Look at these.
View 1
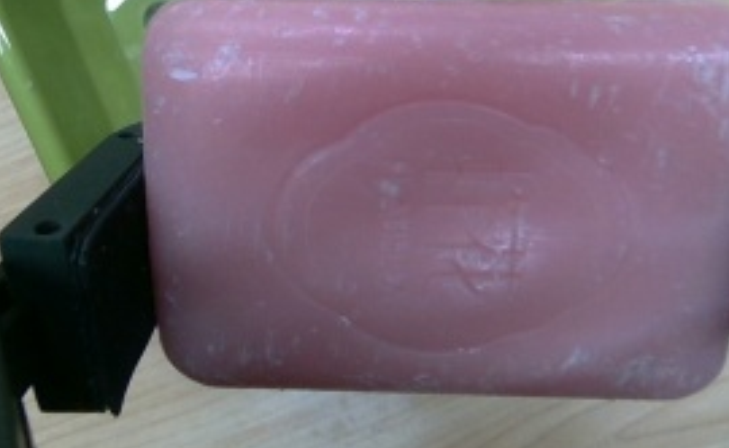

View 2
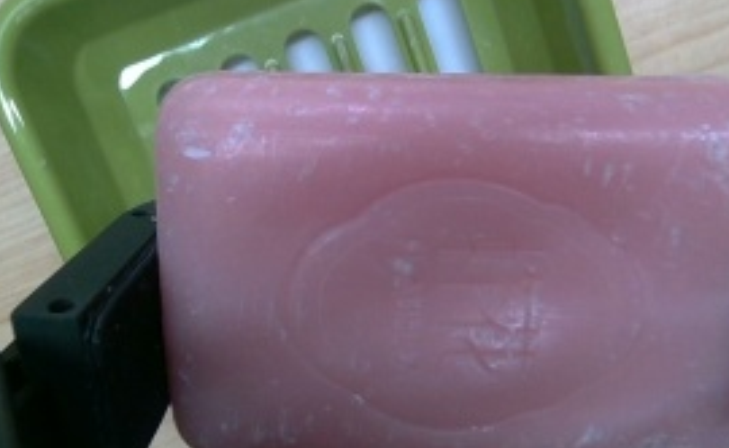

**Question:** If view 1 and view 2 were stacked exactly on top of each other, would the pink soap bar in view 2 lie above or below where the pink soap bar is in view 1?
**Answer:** below

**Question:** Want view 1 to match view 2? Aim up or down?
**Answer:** up

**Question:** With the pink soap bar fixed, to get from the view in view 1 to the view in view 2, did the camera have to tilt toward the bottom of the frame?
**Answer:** no

